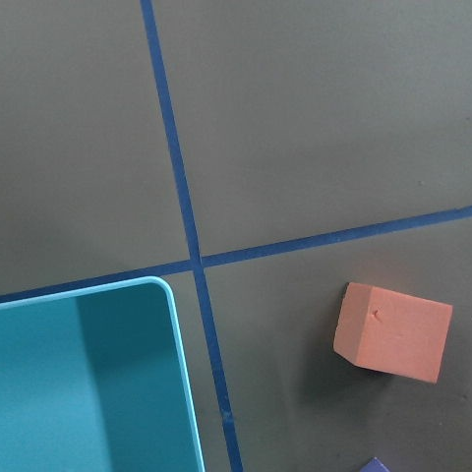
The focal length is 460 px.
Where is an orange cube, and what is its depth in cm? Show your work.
Position in the image: (389, 331)
Opposite edges: (383, 370), (400, 293)
Apparent span = √((400 − 383)² + (370 − 293)²) = 79 px
Actual span ≈ 6.0 cm
Distance = focal length × actual span ÷ apparent span = 460 × 6.0 ÷ 79 = 34.9 cm
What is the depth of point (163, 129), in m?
0.40
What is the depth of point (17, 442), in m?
0.39
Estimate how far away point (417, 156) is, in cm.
40.4
